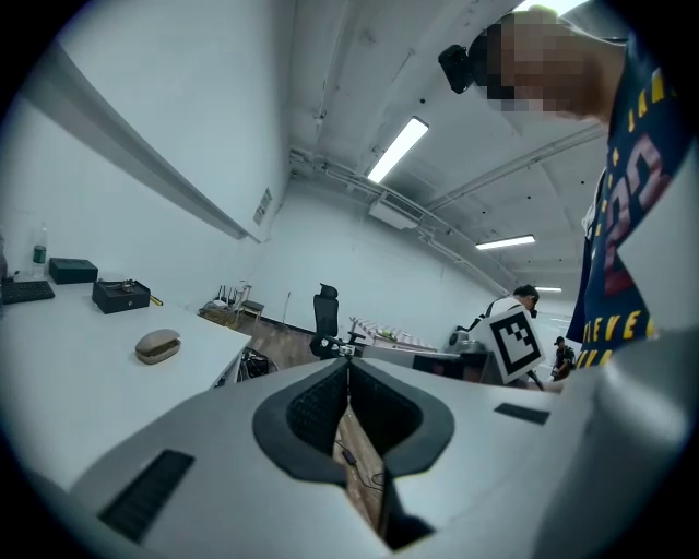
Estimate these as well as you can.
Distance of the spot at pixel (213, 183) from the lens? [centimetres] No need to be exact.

around 101 centimetres

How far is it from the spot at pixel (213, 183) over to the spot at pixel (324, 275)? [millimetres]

around 2338 millimetres

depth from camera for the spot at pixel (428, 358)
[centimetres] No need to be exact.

around 14 centimetres

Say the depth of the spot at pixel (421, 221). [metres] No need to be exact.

around 3.06 metres

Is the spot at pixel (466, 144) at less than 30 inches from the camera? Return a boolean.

false

